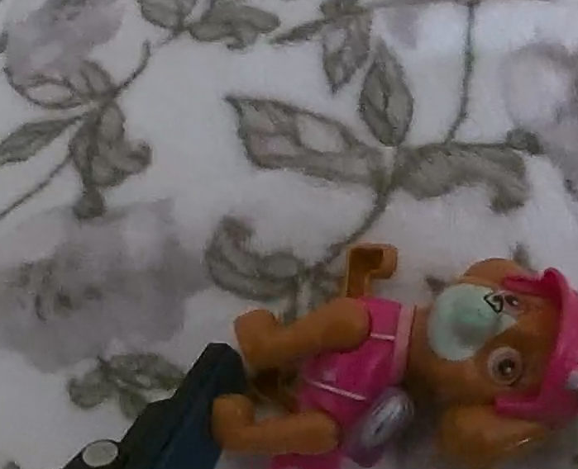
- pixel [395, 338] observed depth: 0.099 m
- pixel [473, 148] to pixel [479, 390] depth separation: 0.045 m
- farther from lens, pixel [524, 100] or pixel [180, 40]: Pixel [180, 40]
